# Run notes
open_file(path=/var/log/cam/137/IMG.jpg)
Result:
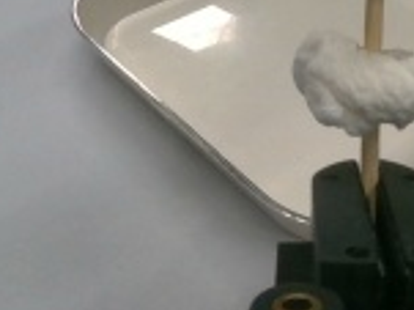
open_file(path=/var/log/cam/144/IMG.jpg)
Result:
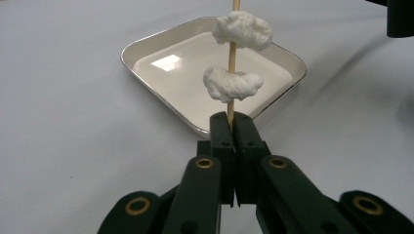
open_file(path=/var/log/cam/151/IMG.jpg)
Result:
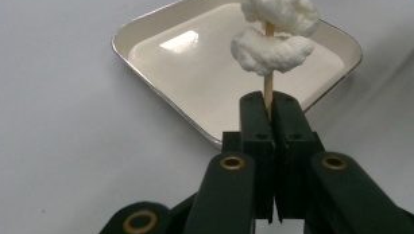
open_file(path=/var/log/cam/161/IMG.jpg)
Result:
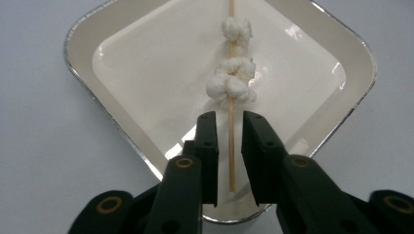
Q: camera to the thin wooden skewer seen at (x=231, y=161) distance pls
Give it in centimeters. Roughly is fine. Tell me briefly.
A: Roughly 10cm.
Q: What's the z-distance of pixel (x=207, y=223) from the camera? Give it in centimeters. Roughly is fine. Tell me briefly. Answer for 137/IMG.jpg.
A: The camera is 18cm from pixel (x=207, y=223).
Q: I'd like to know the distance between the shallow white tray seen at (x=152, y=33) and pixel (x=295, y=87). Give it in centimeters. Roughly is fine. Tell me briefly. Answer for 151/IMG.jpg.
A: About 13cm, straight-line.
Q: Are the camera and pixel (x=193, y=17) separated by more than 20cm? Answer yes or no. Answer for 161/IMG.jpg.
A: no
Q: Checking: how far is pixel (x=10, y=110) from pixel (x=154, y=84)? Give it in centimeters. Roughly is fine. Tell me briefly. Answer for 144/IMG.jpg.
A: Looks like 12cm.
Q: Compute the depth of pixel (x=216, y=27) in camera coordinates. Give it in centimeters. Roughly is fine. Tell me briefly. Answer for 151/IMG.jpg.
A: Depth: 26cm.
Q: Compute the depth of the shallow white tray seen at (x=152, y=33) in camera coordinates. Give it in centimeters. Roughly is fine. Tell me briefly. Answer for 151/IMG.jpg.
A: Estimated at 24cm.
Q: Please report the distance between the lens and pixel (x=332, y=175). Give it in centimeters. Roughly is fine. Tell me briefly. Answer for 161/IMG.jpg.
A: Roughly 12cm.
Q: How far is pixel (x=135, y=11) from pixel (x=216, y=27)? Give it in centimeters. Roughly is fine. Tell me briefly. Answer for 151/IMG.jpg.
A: Looks like 8cm.
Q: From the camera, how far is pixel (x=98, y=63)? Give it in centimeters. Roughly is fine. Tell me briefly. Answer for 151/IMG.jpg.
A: Maybe 23cm.
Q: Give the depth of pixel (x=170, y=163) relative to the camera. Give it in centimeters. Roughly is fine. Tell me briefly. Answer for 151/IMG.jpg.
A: I'd estimate 17cm.
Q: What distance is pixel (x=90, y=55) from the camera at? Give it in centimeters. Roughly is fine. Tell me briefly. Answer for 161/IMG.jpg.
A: 13cm.
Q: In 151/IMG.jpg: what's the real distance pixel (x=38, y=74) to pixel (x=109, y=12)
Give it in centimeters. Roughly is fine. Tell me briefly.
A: roughly 9cm
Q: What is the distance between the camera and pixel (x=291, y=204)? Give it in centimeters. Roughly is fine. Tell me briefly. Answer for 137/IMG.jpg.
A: Pixel (x=291, y=204) sits about 18cm away.
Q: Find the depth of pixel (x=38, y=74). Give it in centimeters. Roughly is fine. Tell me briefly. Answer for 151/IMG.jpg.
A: About 22cm.
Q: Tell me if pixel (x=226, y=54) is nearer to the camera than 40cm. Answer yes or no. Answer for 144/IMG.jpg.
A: yes
